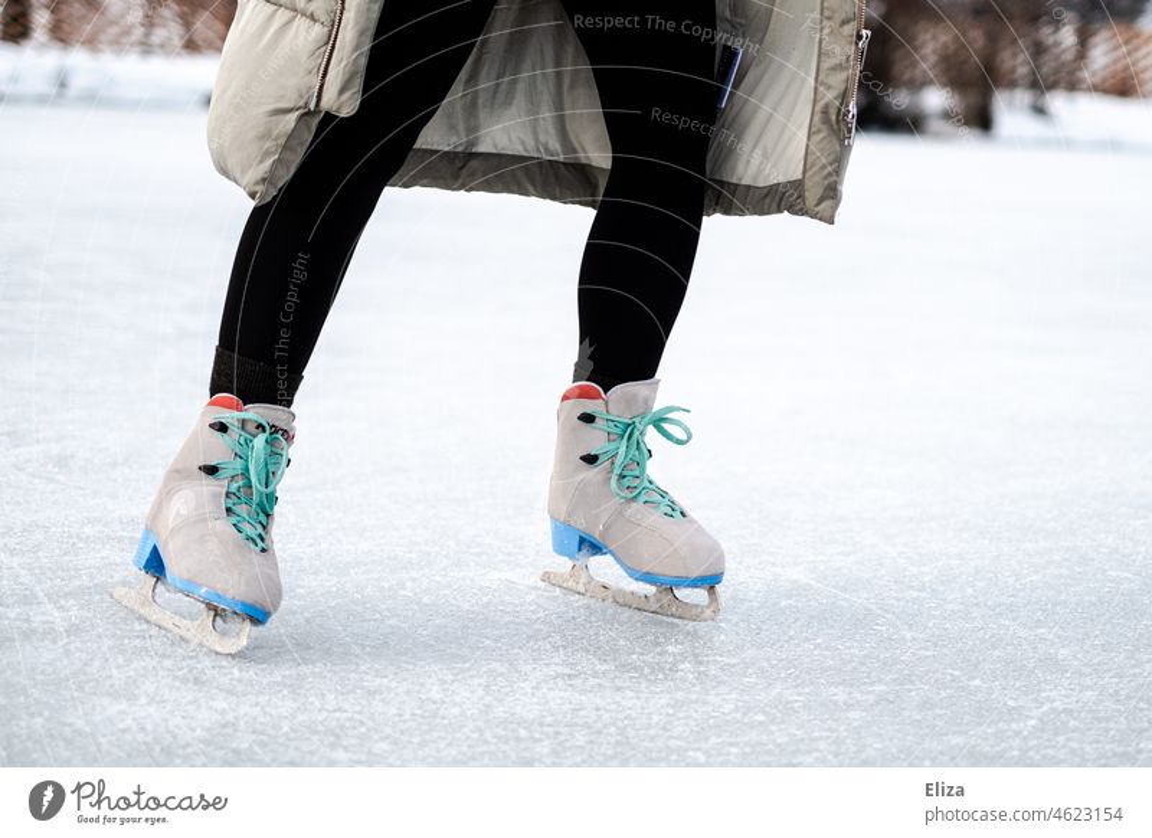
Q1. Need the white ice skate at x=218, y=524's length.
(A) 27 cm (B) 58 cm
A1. A

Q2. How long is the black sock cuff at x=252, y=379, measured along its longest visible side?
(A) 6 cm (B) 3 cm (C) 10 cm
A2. C

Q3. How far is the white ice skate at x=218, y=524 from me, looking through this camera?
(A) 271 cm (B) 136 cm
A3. A

